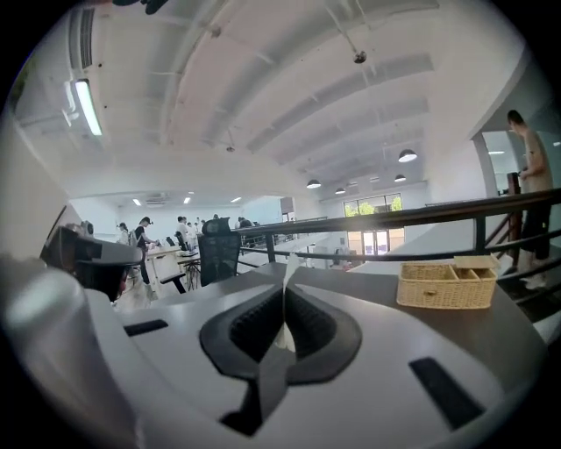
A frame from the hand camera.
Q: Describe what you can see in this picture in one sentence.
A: A wide fisheye view shows a black gripper in front of a dark tabletop with a wicker basket on it, beside a railing in a bright, white office-like space with several people in the background.
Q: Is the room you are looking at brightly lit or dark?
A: Brightly lit
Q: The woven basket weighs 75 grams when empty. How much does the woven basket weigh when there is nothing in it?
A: 75 grams
Q: Check which of the black railing seen at (386, 220) and the dark tabletop seen at (368, 285) is farther from the camera. Answer in a sentence.
A: I'd go with the black railing.
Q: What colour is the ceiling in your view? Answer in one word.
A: White
